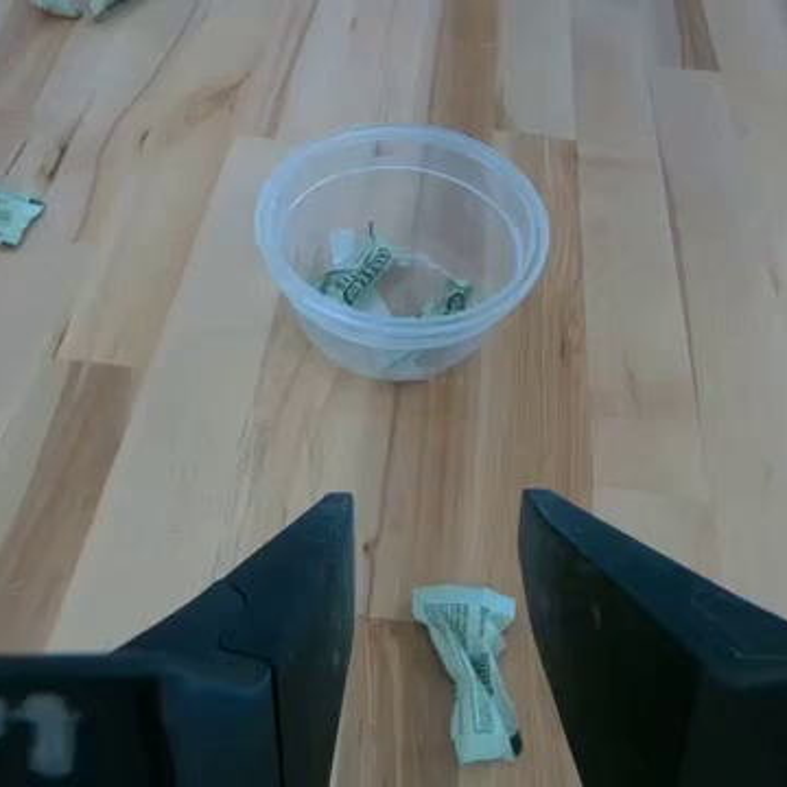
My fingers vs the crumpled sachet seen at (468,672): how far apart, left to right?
Should be 1.7 centimetres right.
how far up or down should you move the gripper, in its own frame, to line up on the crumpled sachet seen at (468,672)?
Shift 9.8 centimetres down.
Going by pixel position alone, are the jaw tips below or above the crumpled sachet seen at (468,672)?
The jaw tips appear above the crumpled sachet seen at (468,672) in the 2D image.
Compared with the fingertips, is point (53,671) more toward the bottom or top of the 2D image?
Point (53,671) is closer to the bottom edge than the fingertips.
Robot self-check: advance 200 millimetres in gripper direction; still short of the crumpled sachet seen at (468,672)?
no
